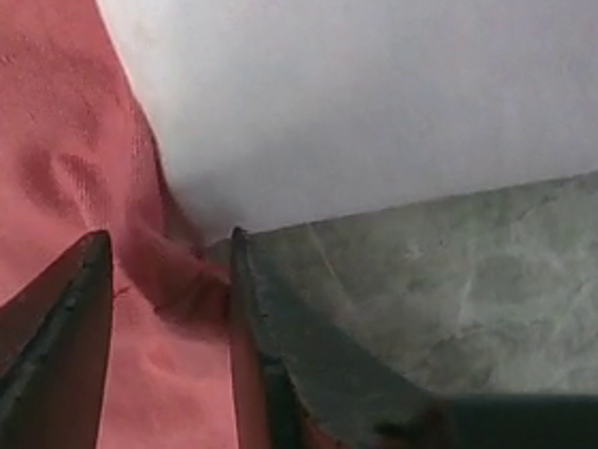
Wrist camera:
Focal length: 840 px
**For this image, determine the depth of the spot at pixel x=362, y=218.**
17.3 centimeters.

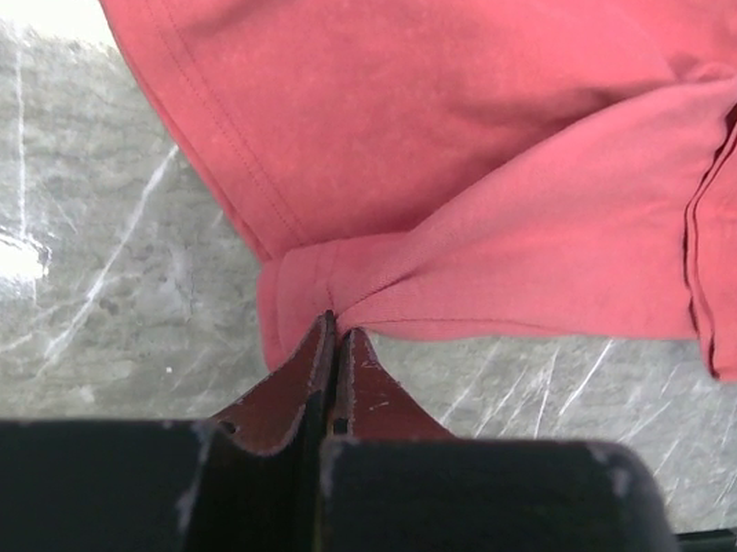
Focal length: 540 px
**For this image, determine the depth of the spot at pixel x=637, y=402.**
38.2 centimeters.

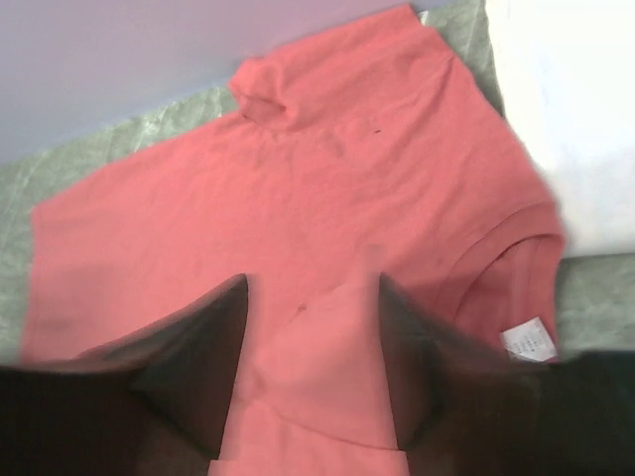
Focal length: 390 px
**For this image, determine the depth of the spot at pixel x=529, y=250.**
25.8 centimeters.

